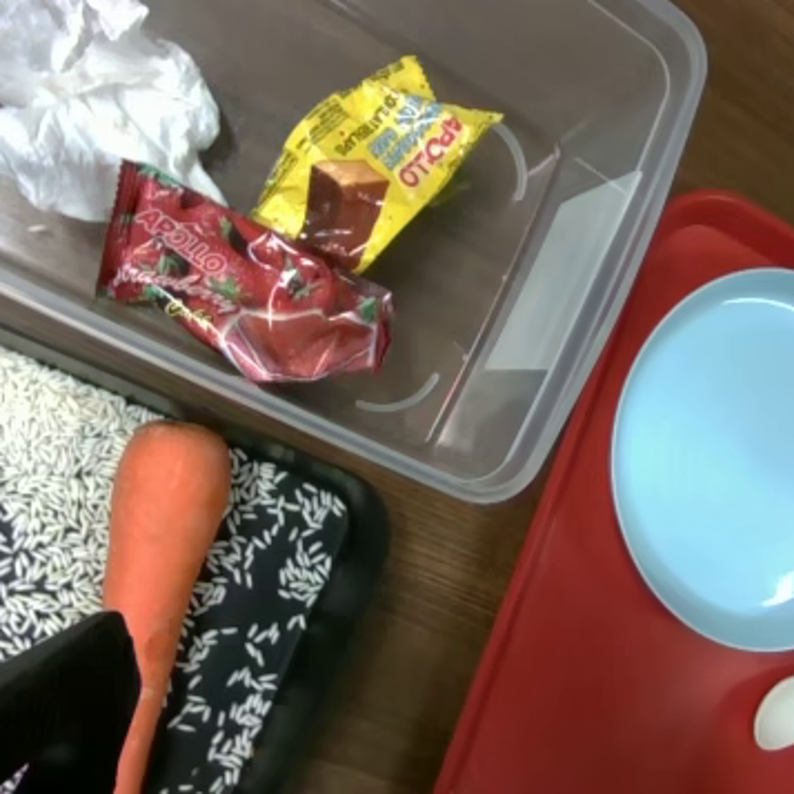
1. Suppose the tissue and the red wrapper near column 294, row 316 switched positions. On which side of the tissue would the red wrapper near column 294, row 316 then be, right or left?
left
2. Which of the tissue or the red wrapper near column 294, row 316 could be slid left, as the camera sees it, without getting any closer to the other?
the tissue
3. Suppose a robot must pull the light blue bowl near column 768, row 430, not push it, so it ends up further off-centre in the image. Which side of the light blue bowl near column 768, row 430 should the gripper hold, left or right?
right
